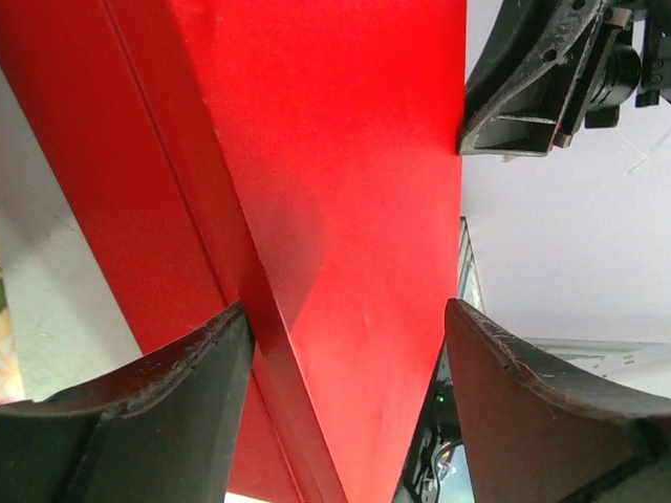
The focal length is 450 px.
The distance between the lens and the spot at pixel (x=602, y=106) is 35 cm.
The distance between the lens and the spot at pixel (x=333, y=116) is 14 cm.
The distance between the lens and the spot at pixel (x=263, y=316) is 13 cm.
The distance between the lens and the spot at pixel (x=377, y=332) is 19 cm.
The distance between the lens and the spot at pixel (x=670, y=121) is 52 cm.
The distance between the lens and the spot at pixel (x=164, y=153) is 11 cm.
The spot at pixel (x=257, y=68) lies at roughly 11 cm from the camera.
